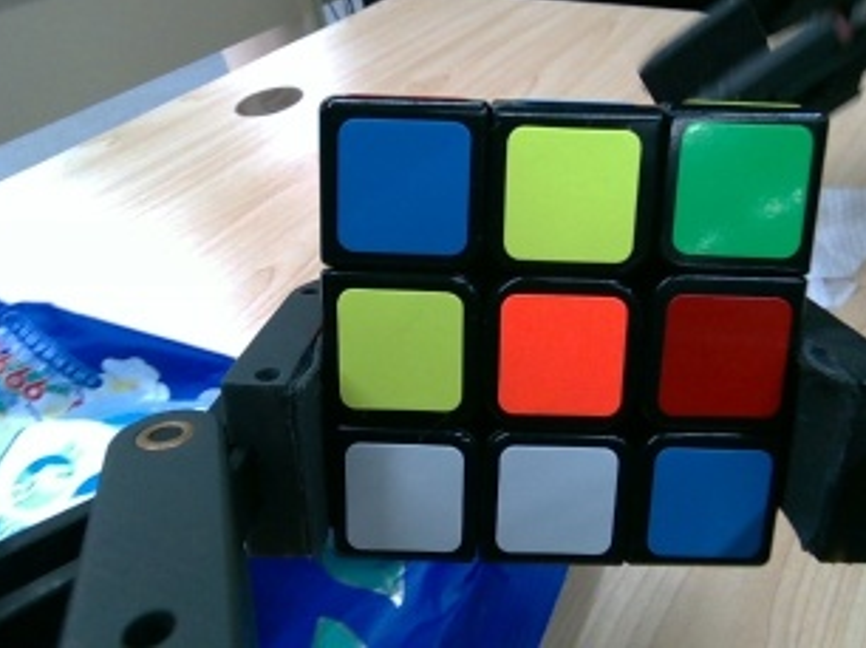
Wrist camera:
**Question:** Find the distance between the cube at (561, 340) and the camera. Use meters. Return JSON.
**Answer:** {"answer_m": 0.080}

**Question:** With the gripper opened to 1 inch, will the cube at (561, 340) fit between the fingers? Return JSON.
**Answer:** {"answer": false}

